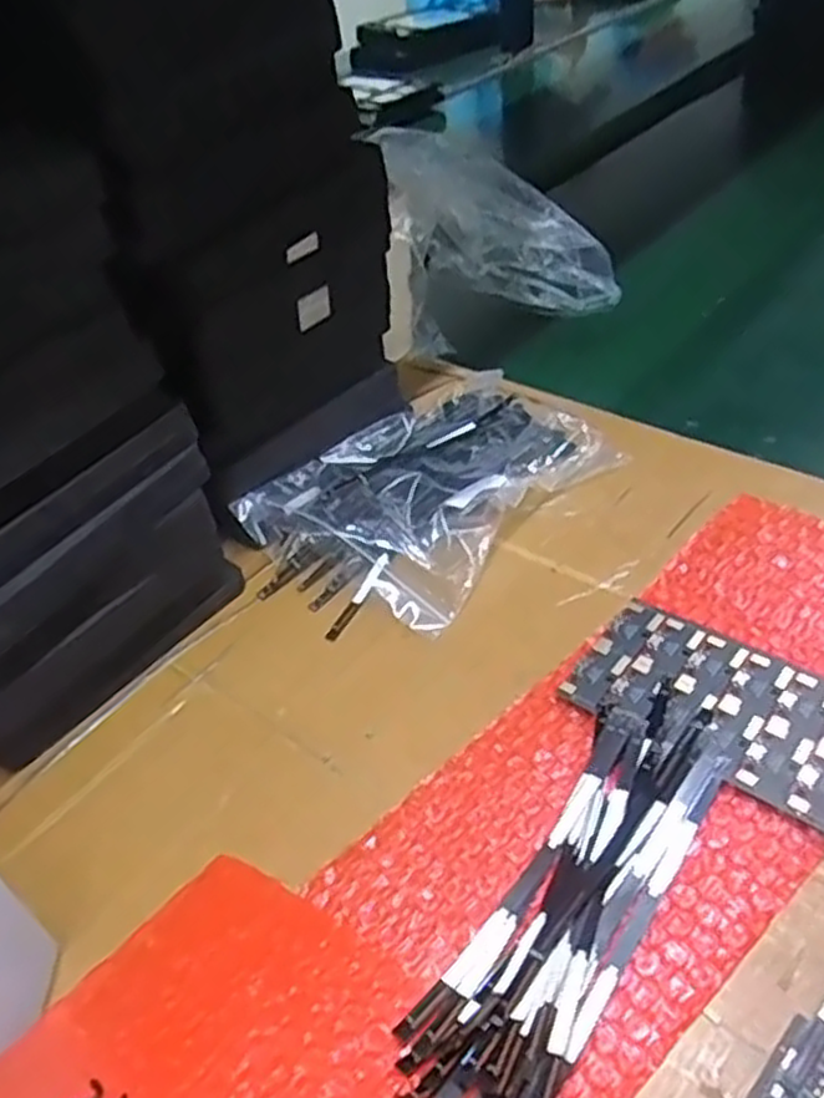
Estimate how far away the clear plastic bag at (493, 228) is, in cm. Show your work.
Opposite edges: (394, 126), (444, 355)
True span: about 17.7 cm
Apparent span = sqrt((444 - 394)^2 + (355 - 126)^2) = 234 px
Focal length: about 870 px
Distance = focal length * true span / apparent span = 870 * 17.7 / 234 = 65.8 cm
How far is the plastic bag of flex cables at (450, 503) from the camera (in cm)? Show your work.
Opposite edges: (262, 597), (580, 419)
True span: about 22.5 cm
Apparent span = sqrt((580 - 262)^2 + (597 - 419)^2) = 364 px
Distance = focal length * true span / apparent span = 870 * 22.5 / 364 = 53.8 cm
